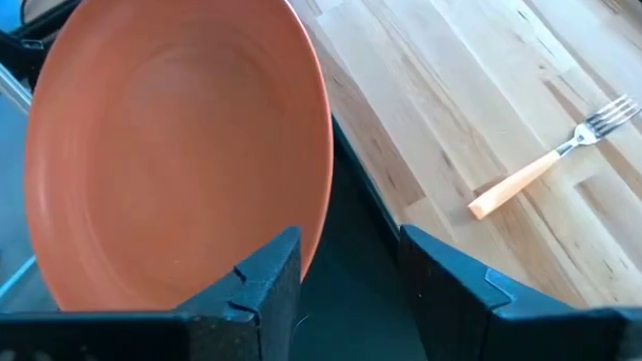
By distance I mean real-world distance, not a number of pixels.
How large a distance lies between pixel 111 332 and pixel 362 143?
385mm

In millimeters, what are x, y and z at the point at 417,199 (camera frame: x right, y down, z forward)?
(107, 21, 381)

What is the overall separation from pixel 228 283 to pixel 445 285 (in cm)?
4.7

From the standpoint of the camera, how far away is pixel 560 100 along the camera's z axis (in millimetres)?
377

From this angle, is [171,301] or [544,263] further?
[544,263]

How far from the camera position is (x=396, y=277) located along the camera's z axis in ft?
1.190

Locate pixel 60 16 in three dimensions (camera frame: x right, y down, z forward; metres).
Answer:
(-0.401, -0.253, 0.521)

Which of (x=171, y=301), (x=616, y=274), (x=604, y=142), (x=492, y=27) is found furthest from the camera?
(x=492, y=27)

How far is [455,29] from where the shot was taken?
42.2cm

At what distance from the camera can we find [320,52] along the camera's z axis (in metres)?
0.449

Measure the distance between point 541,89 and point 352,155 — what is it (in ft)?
0.746

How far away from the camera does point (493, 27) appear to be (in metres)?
0.413

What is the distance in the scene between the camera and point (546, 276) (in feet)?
1.112

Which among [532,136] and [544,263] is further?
[532,136]

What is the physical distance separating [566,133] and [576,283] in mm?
158

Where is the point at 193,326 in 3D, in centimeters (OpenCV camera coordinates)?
(-1.3, 1.5, 3.4)

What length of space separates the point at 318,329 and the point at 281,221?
0.234 metres

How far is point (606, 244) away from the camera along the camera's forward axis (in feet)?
1.101

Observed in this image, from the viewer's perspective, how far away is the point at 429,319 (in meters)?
0.084

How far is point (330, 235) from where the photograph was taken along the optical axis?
38.6 centimetres

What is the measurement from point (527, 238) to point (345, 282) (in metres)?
0.195

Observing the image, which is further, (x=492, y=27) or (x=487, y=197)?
(x=492, y=27)

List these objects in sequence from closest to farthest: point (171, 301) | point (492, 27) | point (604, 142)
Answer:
point (171, 301) → point (604, 142) → point (492, 27)
